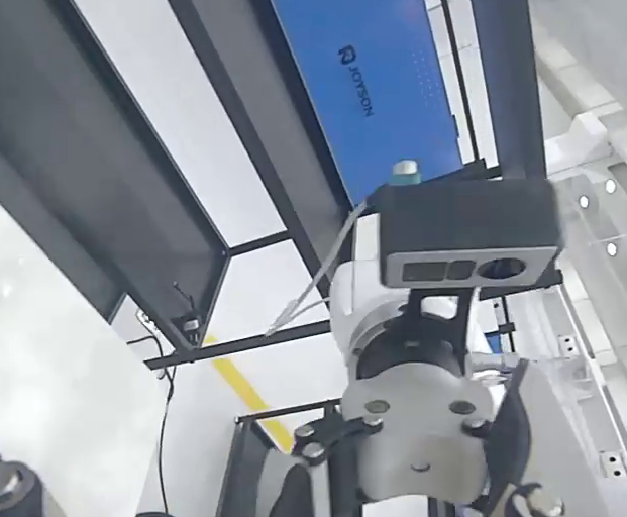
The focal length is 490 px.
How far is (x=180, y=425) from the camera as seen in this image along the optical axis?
150.2 centimetres

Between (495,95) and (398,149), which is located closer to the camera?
(495,95)

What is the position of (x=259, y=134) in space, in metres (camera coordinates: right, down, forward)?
(-0.073, -0.165, 0.689)

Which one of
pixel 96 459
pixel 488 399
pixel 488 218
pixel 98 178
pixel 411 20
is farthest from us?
pixel 411 20

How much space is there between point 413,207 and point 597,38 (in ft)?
20.90

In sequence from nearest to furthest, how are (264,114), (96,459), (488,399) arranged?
(488,399), (96,459), (264,114)

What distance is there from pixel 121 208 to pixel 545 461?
966 mm

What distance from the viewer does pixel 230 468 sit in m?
1.65

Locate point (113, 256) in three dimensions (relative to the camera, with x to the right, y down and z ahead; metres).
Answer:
(-0.370, -0.005, 0.885)

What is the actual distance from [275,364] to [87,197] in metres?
1.53

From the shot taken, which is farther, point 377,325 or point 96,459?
point 96,459

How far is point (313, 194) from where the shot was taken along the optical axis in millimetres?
898

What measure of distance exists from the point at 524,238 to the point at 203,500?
160.7 centimetres

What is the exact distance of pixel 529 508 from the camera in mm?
71

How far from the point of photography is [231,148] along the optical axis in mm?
2667

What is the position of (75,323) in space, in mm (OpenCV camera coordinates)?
(-240, 63, 468)

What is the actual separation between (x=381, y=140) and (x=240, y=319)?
4.892 feet

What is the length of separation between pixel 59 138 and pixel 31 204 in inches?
4.95

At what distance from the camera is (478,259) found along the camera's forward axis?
0.19 metres

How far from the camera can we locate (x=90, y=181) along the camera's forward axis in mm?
899

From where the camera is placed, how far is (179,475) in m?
1.43

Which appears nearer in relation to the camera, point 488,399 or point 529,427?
point 529,427

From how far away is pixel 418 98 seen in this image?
286.8 cm
